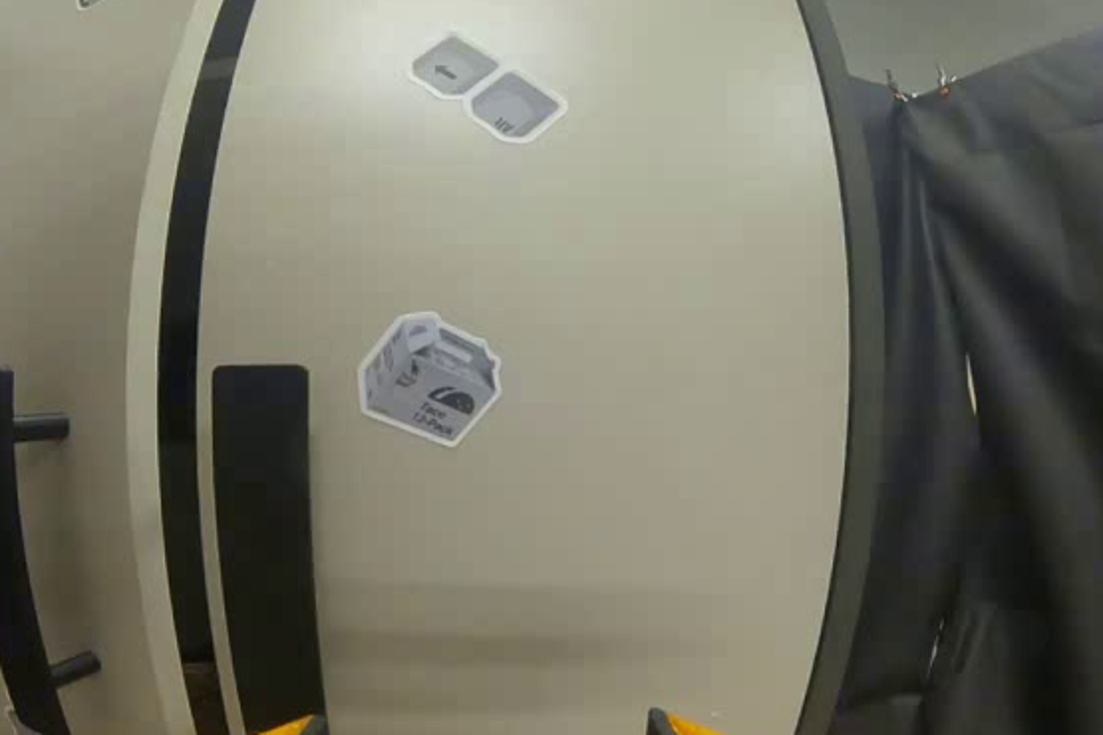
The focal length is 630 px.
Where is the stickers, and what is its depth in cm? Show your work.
Position in the image: (430, 378)
Endpoints: (371, 348), (485, 412)
Size in the image = √((485 − 371)² + (412 − 348)²) = 131 px
True size ≈ 4.4 cm
Distance = focal length × true size / size in the image = 630 × 4.4 / 131 = 21.2 cm
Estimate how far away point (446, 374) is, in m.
0.203
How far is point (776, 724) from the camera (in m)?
0.233
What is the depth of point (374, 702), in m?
0.214
